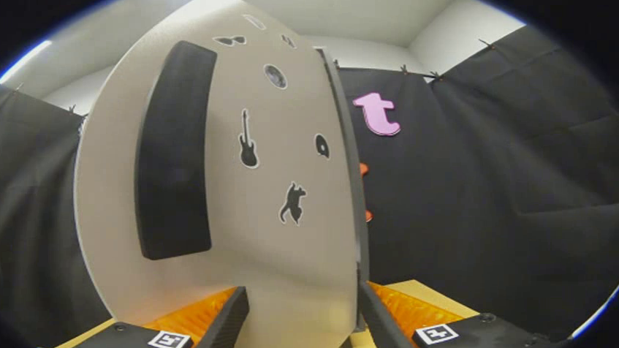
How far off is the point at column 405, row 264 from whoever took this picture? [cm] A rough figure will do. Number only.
96
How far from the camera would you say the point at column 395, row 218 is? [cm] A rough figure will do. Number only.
100
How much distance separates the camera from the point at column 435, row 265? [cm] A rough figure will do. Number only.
95
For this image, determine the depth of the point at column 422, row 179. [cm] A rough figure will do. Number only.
104
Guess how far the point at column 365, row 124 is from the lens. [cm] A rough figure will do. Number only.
108
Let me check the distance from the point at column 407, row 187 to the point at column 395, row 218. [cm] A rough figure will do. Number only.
17
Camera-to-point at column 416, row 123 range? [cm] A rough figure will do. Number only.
110
